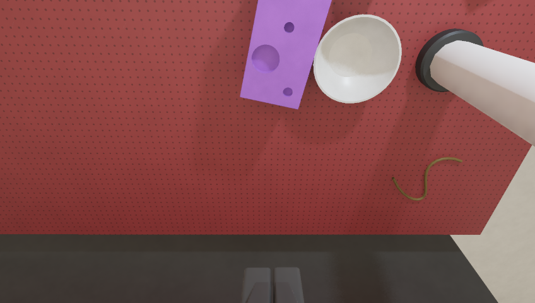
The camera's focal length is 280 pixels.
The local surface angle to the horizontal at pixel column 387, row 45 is 57°.
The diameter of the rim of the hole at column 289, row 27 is 13 mm.
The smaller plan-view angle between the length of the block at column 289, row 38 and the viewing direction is 14°.
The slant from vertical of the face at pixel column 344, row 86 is 41°.
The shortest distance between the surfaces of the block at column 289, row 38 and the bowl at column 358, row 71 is 6 mm.
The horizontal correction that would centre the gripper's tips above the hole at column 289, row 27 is 45 mm.
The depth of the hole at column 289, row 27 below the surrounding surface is 12 mm.
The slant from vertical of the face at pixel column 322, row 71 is 37°.
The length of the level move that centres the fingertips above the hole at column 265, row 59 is 3 mm.
